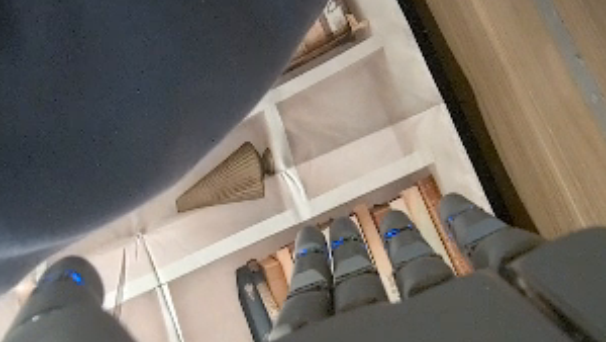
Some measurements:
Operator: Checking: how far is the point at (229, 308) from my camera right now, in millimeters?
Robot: 530
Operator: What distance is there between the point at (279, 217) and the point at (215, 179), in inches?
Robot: 3.8
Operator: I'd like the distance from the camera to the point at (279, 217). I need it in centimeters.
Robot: 54.1
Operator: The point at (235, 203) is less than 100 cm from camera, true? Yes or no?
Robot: yes
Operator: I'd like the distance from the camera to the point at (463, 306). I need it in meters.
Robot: 0.073
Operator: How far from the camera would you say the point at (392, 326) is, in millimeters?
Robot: 72
